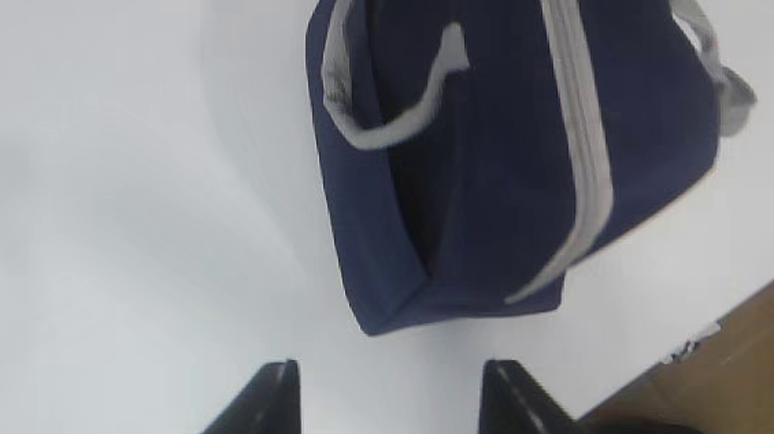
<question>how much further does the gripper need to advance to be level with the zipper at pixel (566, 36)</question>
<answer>16.6 cm</answer>
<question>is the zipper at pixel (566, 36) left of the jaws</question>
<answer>no</answer>
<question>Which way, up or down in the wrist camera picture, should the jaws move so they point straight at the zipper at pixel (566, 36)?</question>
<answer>up</answer>
